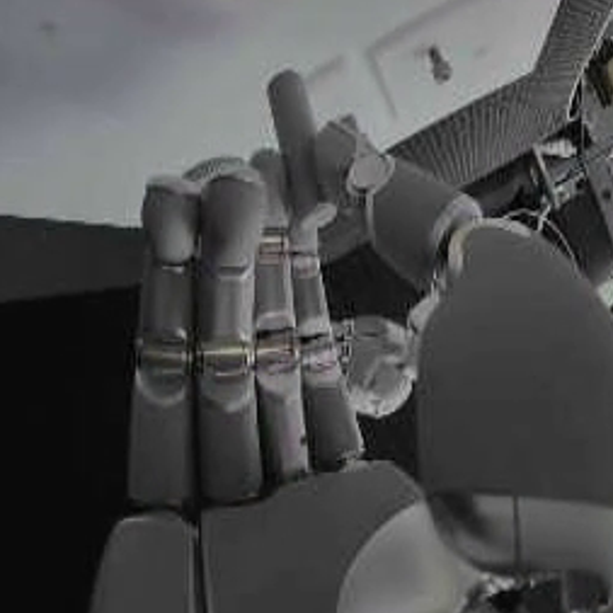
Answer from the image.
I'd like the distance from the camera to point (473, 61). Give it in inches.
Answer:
approximately 8.4 inches
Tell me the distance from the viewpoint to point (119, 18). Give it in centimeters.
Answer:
approximately 9.8 centimeters
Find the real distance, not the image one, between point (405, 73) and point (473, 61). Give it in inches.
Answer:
approximately 2.7 inches
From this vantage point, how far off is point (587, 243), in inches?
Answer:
approximately 37.6 inches
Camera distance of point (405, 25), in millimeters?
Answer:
approximately 162 millimeters
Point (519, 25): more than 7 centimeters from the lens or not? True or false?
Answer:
true
